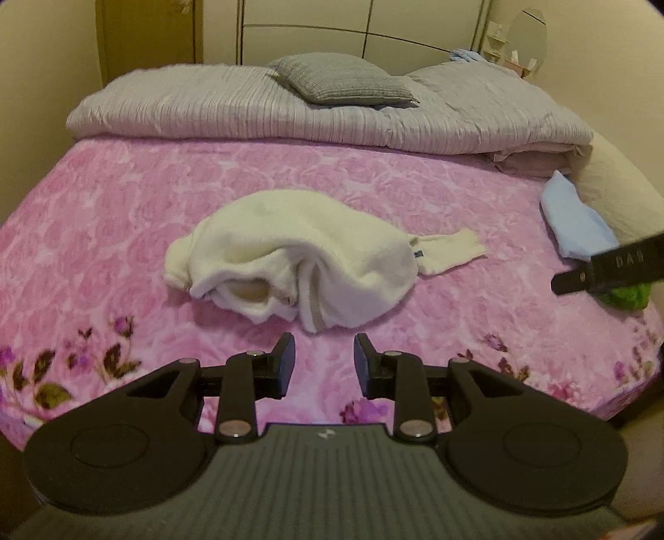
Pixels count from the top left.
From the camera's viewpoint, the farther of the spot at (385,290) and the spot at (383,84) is the spot at (383,84).
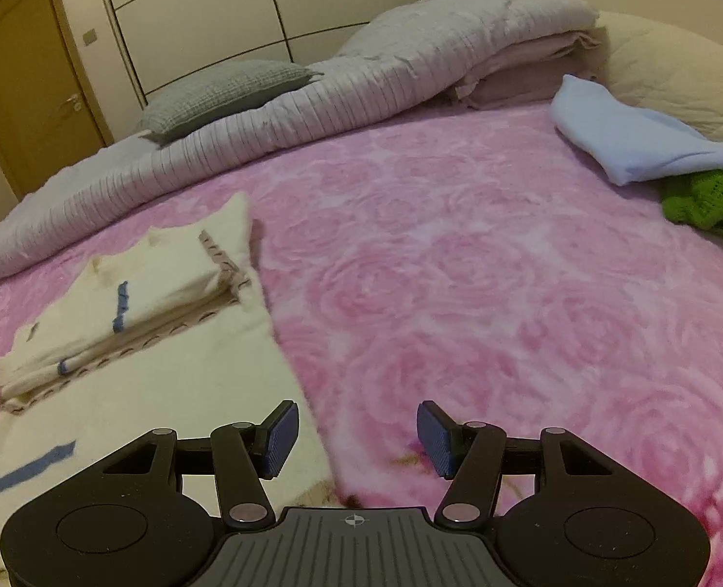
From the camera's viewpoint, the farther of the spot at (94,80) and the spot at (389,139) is the spot at (94,80).
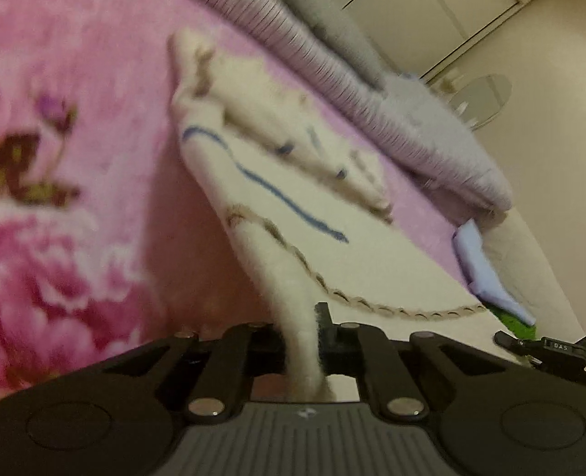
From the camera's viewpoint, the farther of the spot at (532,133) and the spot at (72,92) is the spot at (532,133).
